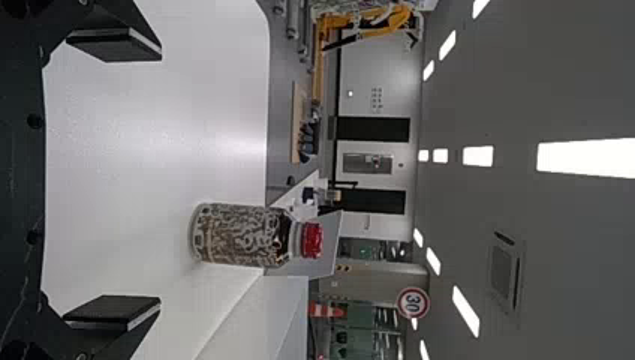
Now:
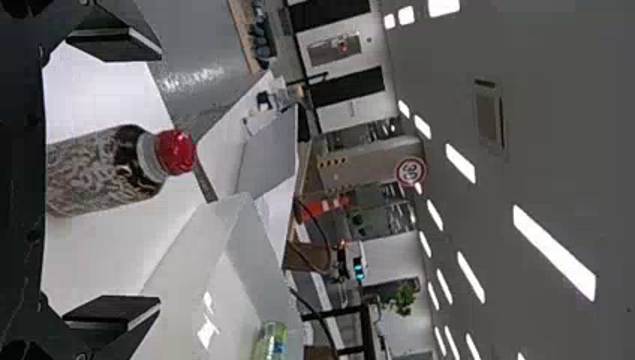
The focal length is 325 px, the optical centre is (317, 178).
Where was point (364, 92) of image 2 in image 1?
[384, 210]
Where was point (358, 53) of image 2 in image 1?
[388, 173]
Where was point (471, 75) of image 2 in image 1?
[493, 225]
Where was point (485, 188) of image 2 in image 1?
[488, 346]
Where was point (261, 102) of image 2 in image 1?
[307, 197]
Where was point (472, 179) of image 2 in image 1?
[475, 332]
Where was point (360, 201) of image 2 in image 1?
[349, 317]
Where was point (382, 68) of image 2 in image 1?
[406, 193]
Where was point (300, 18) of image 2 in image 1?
[344, 129]
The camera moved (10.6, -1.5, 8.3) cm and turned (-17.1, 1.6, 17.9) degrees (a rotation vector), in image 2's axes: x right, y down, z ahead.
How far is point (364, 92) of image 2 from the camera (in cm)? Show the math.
Match in image 1: (384, 210)
Lens distortion: small
Corrected for the turn = (384, 210) rotated by (17.1, -1.6, -17.9) degrees = (368, 92)
Parallax in x = 368 - 364 = 4 px, too small to triangulate
Depth ≈ 943.5 cm
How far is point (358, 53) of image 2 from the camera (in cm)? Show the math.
Match in image 1: (388, 173)
Lens distortion: small
Corrected for the turn = (388, 173) rotated by (17.1, -1.6, -17.9) degrees = (362, 52)
Parallax in x = 362 - 358 = 4 px, too small to triangulate
Depth ≈ 905.1 cm
